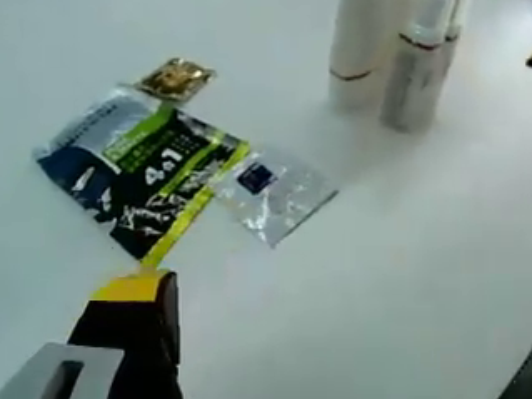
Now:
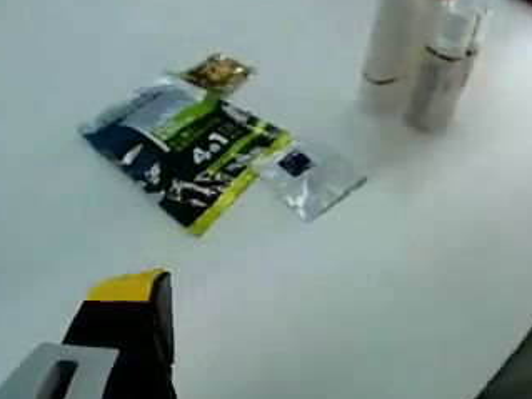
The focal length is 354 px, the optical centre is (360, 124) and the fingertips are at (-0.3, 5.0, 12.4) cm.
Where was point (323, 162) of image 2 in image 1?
[286, 174]
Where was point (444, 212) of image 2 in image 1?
[428, 224]
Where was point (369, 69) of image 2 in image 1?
[336, 64]
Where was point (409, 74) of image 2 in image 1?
[382, 67]
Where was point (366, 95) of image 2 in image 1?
[335, 94]
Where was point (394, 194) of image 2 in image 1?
[371, 204]
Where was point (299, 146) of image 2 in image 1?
[259, 157]
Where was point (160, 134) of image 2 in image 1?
[112, 154]
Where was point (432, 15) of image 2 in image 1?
out of view
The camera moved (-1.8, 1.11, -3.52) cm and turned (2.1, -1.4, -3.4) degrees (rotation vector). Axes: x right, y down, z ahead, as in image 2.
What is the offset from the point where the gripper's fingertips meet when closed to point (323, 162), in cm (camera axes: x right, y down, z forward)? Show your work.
Match in image 1: (286, 174)
Lens distortion: small
Without the rotation = (286, 174) rotated by (-2.1, 1.4, 3.4) degrees = (291, 183)
Shift in x = 291 - 323 = -32 px
Pixels from centre = 291 - 360 = -69 px
Depth = (focal length * move right - pixels from centre * move ahead) / shift = (354 * (-1.8) - (-69) * (-3.52)) / (-32) = (-637.2 - 242.88) / (-32) = -880.08 / (-32) = 27.5 cm
Right of the camera = (x - centre x) * depth / focal length = (323 - 360) * 27.5 / 354 = -2.9 cm
Down from the camera = (y - centre y) * depth / focal length = (162 - 124) * 27.5 / 354 = 3.0 cm
Offset = (right, down, depth) - fingertips = (-2.9, 3.0, 27.5) - (-0.3, 5.0, 12.4) = (-2.6, -2.0, 15.1) cm
Between the fingers? no
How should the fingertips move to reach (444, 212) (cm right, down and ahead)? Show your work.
Match in image 1: (428, 224)
Lens distortion: small
Without the rotation = (428, 224) rotated by (-2.1, 1.4, 3.4) degrees = (431, 243)
Shift in y = 243 - 212 = 31 px
Pixels from centre = 243 - 124 = 119 px
Depth = (focal length * move down - pixels from centre * move ahead) / shift = (354 * 1.11 - 119 * (-3.52)) / 31 = (392.94 - (-418.88)) / 31 = 811.82 / 31 = 26.2 cm
Right of the camera: about 6.5 cm
Down from the camera: about 6.8 cm
Offset = (right, down, depth) - fingertips = (6.5, 6.8, 26.2) - (-0.3, 5.0, 12.4) = (6.8, 1.8, 13.8) cm
Between the fingers? no
